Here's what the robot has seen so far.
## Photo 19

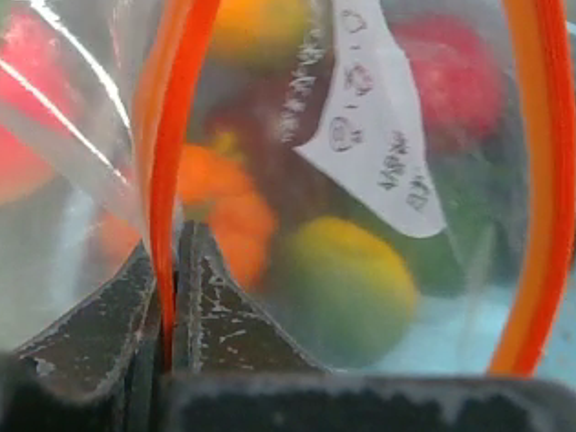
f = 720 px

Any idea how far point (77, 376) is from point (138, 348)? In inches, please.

My estimate is 0.4 inches.

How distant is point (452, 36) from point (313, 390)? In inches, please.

~15.3 inches

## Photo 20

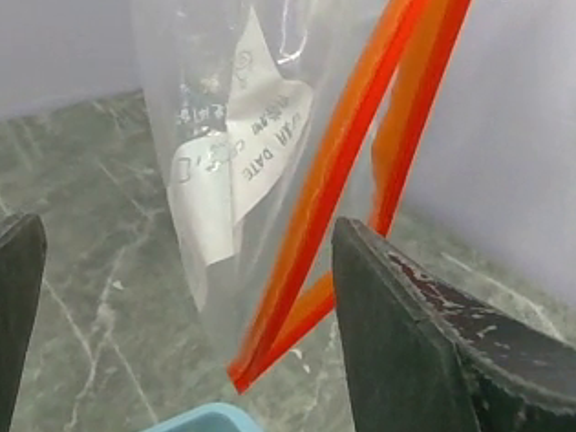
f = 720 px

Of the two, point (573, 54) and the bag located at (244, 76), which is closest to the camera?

That would be the bag located at (244, 76).

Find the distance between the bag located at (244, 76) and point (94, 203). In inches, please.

The distance is about 16.4 inches.

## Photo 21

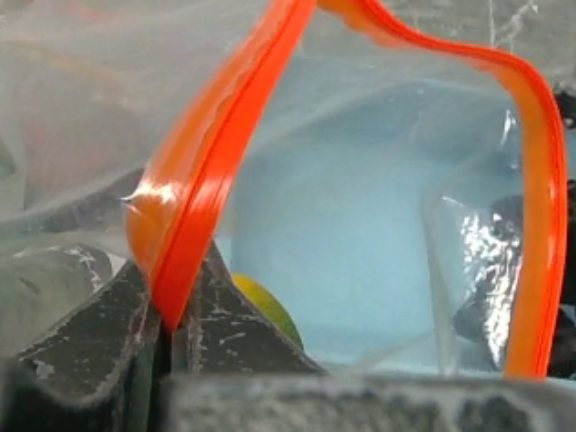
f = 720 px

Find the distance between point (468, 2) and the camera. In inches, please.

Approximately 27.1 inches.

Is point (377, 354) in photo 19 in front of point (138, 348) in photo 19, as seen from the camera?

No

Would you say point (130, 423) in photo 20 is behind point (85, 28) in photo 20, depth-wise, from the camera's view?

No

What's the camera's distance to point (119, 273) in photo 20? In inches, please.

Looks like 22.3 inches.

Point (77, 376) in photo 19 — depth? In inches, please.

3.2 inches, roughly.

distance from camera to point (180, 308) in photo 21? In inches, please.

I'd say 4.3 inches.

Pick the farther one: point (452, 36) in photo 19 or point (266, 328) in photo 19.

The more distant is point (452, 36) in photo 19.

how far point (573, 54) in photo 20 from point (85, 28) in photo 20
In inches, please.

18.8 inches

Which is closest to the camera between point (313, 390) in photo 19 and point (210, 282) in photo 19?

Point (313, 390) in photo 19 is closer to the camera.

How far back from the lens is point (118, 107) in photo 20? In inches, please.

About 31.0 inches from the camera.

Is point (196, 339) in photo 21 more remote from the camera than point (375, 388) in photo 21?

Yes

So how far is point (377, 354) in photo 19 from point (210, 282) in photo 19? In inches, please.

roughly 10.0 inches

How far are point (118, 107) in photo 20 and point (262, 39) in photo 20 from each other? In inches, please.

22.7 inches or so.

